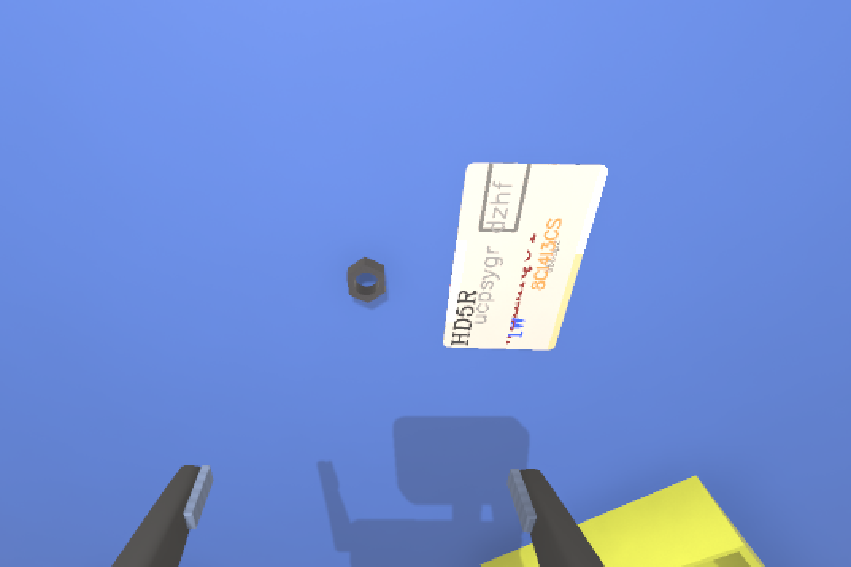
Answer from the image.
The gripper's remaining advance to be level with the card at column 518, row 251 is one hundred two millimetres.
Moving straight along its axis, the tool tip reaches the level of the nut at column 365, row 289 after one hundred three millimetres.
Along the gripper's pointing direction, the spot at pixel column 358, row 104 lies ahead of the fingertips by one hundred two millimetres.
Moving straight along its axis, the tool tip reaches the level of the spot at pixel column 232, row 307 after one hundred nine millimetres.
